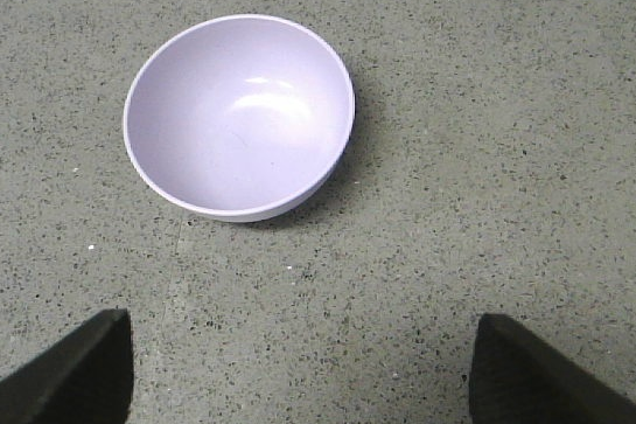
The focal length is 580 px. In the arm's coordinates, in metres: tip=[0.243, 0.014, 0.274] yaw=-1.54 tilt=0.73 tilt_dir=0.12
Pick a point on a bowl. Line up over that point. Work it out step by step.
Bowl: at (239, 110)
Spot straight below the gripper: (327, 397)
Gap right in the image ≈ -0.058 m
Gap up in the image ≈ 0.179 m
Image right, in the arm's axes = (cos(yaw), sin(yaw)) = (cos(-1.54), sin(-1.54)) = (0.031, -1.000)
Image up, in the arm's axes = (-sin(yaw), cos(yaw)) = (1.000, 0.031)
Move = gap right · image right + gap up · image up = -0.058 · (0.031, -1.000) + 0.179 · (1.000, 0.031) = (0.177, 0.064) m
New position = tip + move = (0.243, 0.014) + (0.177, 0.064) = (0.420, 0.078) m
Distance to move = √(0.177² + 0.064²) = 0.188 m
Already lined up (within 0.02 m)? 0.188 ≥ 0.02, so no
